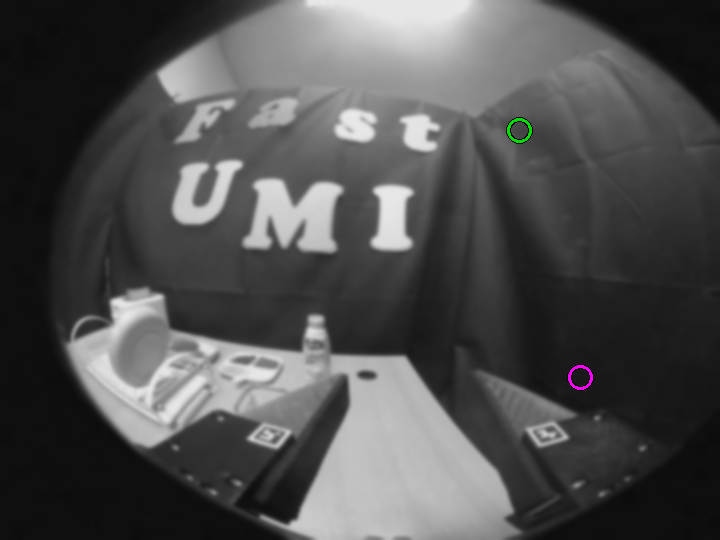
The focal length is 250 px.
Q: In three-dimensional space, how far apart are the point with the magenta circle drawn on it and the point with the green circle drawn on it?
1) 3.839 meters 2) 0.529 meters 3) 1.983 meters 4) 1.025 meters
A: 4)
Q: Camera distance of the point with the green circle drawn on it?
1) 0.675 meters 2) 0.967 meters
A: 1)
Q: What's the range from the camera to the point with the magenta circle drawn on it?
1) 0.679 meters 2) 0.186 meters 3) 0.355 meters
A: 3)
